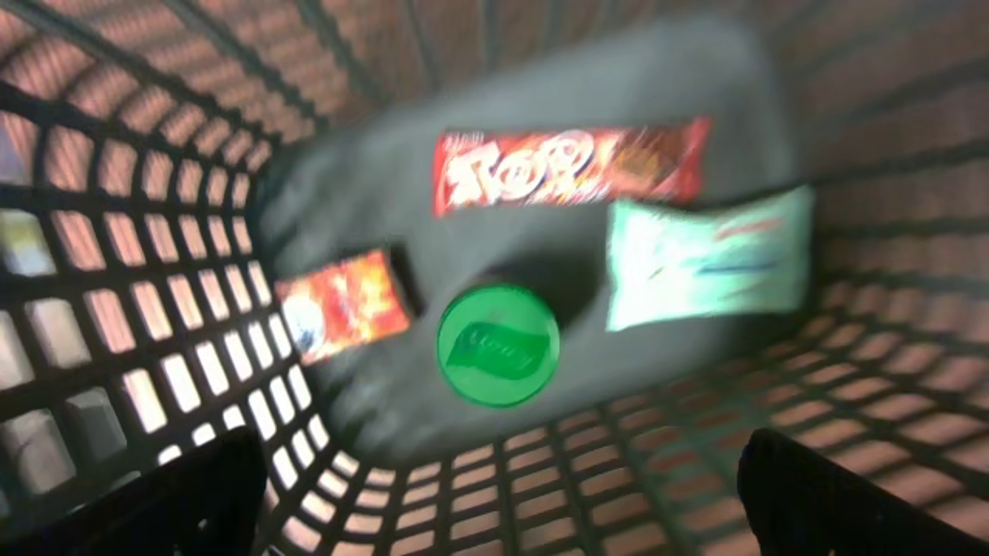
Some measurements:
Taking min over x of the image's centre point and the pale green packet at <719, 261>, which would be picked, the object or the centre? The centre.
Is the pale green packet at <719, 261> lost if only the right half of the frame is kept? No.
